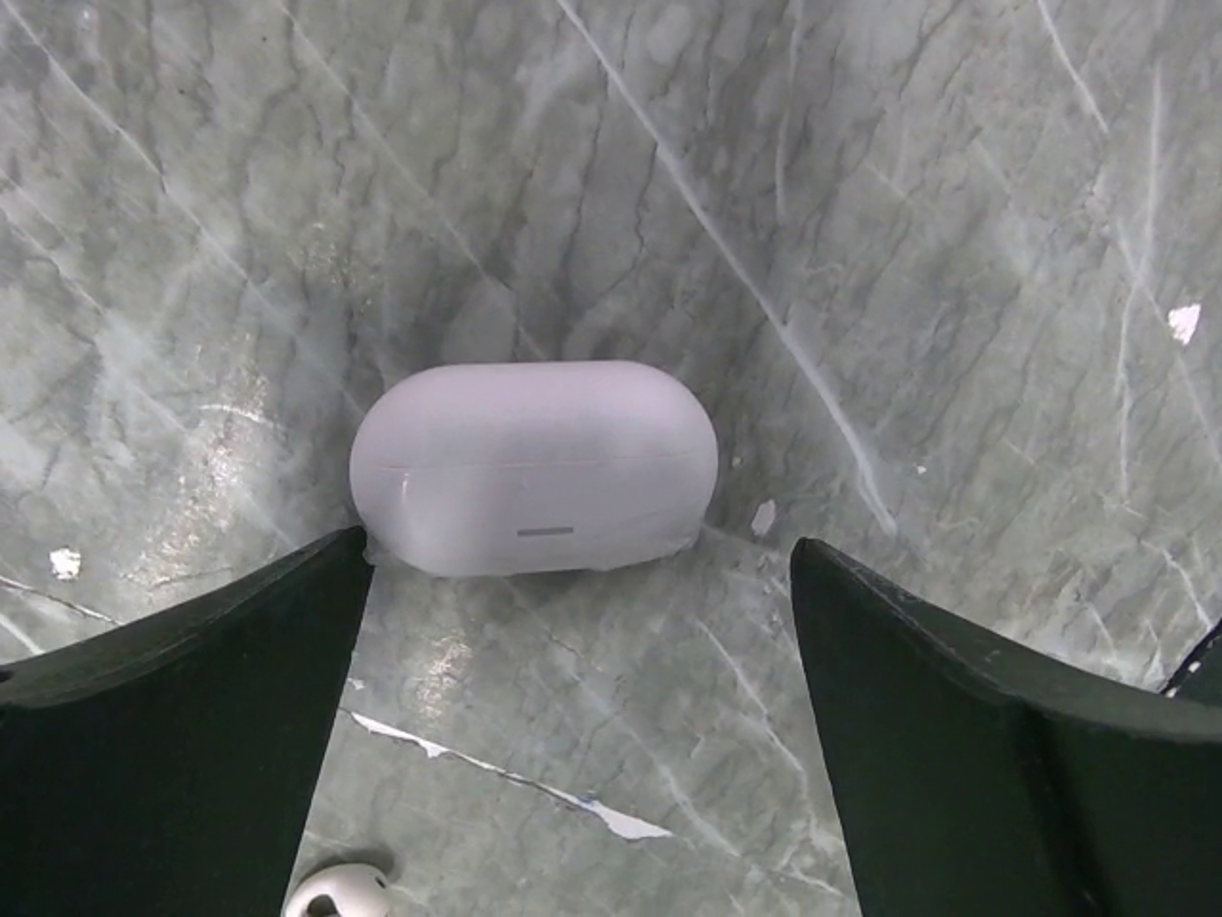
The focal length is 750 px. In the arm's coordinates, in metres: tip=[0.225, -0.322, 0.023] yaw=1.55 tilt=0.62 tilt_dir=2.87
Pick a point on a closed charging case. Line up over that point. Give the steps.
Closed charging case: pixel (537, 469)
Where the gripper would land: (578, 552)
Offset right in the image: about -0.008 m
Offset up in the image: about 0.021 m
Image right, in the arm's axes = (cos(yaw), sin(yaw)) = (cos(1.55), sin(1.55)) = (0.021, 1.000)
Image up, in the arm's axes = (-sin(yaw), cos(yaw)) = (-1.000, 0.021)
Move = offset right * image right + offset up * image up = -0.008 * (0.021, 1.000) + 0.021 * (-1.000, 0.021) = (-0.021, -0.008) m
New position = tip + move = (0.225, -0.322) + (-0.021, -0.008) = (0.204, -0.330) m
Distance to move = sqrt((-0.021)^2 + (-0.008)^2) = 0.022 m
Lined up to begin with (within 0.02 m)? 0.022 >= 0.02, so no
